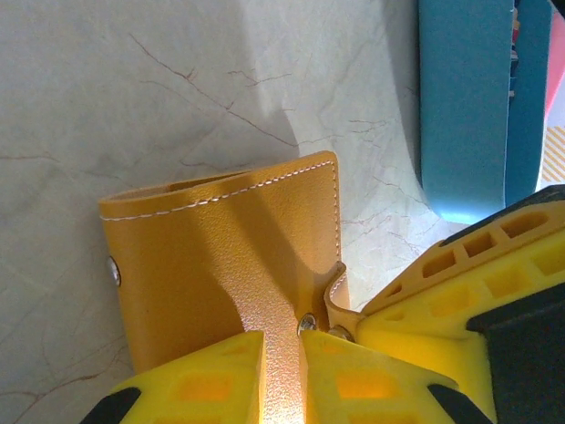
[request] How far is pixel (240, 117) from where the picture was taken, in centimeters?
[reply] Roughly 10.6 centimeters.
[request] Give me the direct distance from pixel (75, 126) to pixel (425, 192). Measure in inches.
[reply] 7.1 inches
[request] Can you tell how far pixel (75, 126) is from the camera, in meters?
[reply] Estimated at 0.074 meters.
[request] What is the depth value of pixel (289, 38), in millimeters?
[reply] The camera is 118 millimeters from pixel (289, 38).
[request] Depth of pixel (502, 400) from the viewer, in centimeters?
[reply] Depth: 7.0 centimeters.
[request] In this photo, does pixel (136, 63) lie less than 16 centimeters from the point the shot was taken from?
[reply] Yes.
